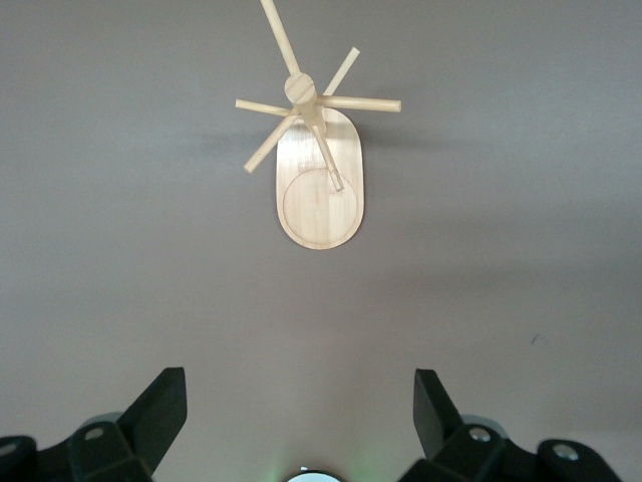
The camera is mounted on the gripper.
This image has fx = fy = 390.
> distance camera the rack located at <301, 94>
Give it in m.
0.339 m or so.
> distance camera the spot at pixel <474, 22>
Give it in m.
0.572 m or so.
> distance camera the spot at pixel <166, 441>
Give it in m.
0.133 m or so.
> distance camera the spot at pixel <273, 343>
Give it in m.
0.669 m or so.
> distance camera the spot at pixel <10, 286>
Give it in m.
0.668 m or so.
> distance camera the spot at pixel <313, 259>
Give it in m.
0.641 m or so.
